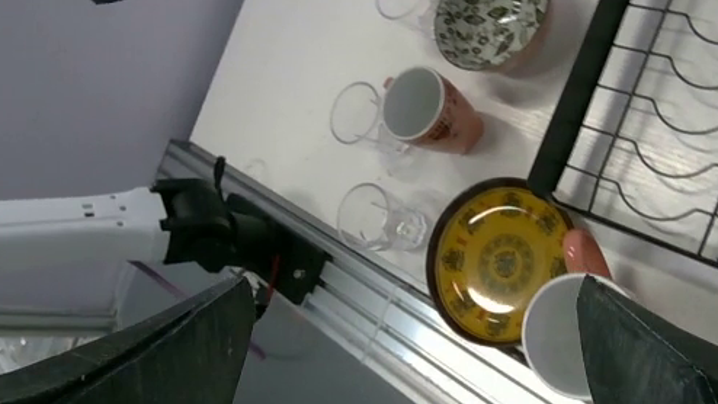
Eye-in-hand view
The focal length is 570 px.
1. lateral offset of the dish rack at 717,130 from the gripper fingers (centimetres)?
Roughly 21.2 centimetres right.
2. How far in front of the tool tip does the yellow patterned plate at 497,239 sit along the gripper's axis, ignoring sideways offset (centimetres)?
24.3 centimetres from the fingertips.
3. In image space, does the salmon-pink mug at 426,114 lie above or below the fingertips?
The salmon-pink mug at 426,114 appears above the fingertips in the image.
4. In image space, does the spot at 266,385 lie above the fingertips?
No.
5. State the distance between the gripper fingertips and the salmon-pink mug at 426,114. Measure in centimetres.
The salmon-pink mug at 426,114 is 36.6 centimetres away.
